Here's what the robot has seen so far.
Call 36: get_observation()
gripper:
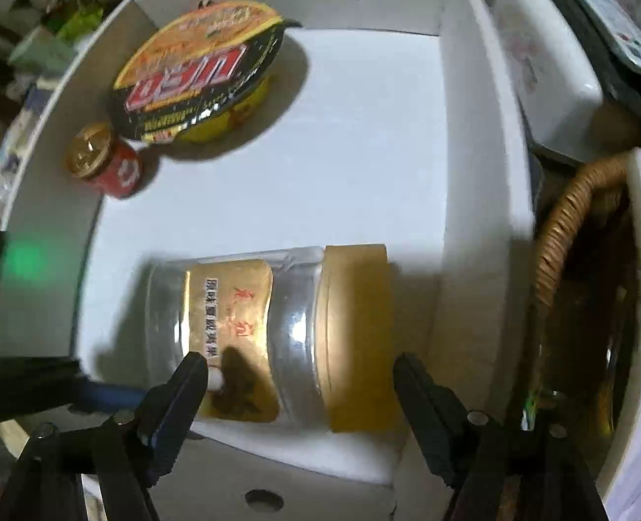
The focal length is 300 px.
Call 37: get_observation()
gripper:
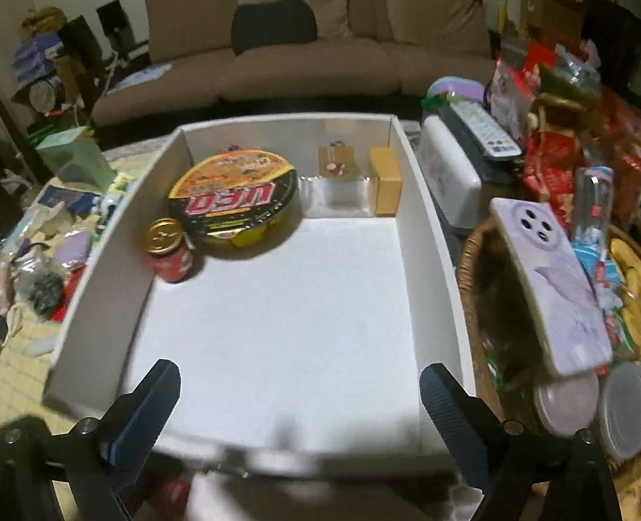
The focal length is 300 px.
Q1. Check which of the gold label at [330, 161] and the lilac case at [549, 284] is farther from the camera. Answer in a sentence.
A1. As for the gold label at [330, 161] and the lilac case at [549, 284], the farther away is the gold label.

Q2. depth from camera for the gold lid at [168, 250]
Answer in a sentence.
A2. The z-distance from the camera to the gold lid at [168, 250] is 291 mm.

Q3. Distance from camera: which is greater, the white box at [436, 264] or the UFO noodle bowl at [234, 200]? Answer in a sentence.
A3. Between the white box at [436, 264] and the UFO noodle bowl at [234, 200], the object deeper in the scene is the UFO noodle bowl.

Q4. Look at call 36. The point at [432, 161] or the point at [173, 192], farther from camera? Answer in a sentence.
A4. From the camera's viewpoint, the farther of the point at [432, 161] and the point at [173, 192] is the point at [173, 192].

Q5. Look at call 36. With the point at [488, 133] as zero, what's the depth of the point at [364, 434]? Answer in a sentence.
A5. Along the optical axis, the point at [364, 434] is offset behind the point at [488, 133] by 62 mm.

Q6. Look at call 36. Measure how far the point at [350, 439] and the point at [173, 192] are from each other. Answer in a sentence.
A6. The distance of the point at [350, 439] from the point at [173, 192] is about 224 mm.

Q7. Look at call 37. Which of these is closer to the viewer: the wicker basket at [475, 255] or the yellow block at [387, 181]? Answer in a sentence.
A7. Of the wicker basket at [475, 255] and the yellow block at [387, 181], the camera is closer to the wicker basket.

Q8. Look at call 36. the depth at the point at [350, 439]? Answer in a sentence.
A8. The image puts the point at [350, 439] at a depth of 166 mm.

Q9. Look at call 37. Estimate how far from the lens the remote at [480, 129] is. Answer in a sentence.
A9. The remote at [480, 129] appears at a camera distance of 309 mm.

